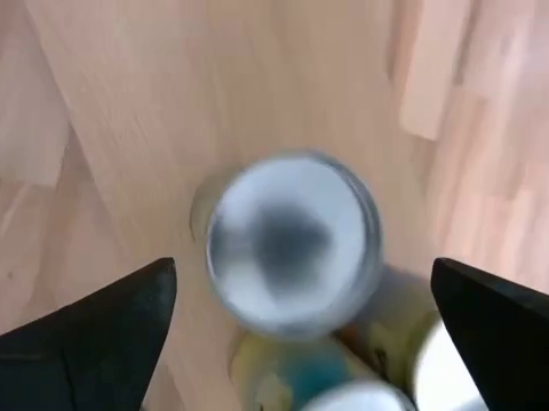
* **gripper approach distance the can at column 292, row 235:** 0.02 meters.
